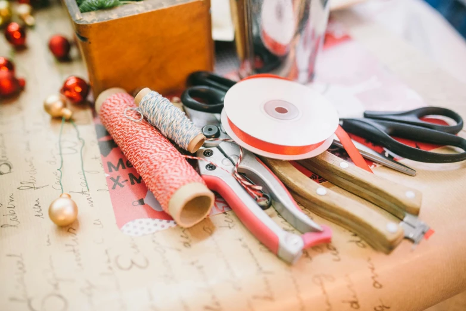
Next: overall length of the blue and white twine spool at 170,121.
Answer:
I'd put the blue and white twine spool at 170,121 at 61 mm.
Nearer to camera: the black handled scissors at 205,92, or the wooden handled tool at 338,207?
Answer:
The wooden handled tool is nearer the lens.
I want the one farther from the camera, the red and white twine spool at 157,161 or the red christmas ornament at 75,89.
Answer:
The red christmas ornament is further.
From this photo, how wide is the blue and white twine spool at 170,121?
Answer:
24 mm, roughly.
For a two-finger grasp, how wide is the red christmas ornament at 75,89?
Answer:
It's about 25 mm across.
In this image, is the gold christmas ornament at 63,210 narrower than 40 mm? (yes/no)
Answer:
yes
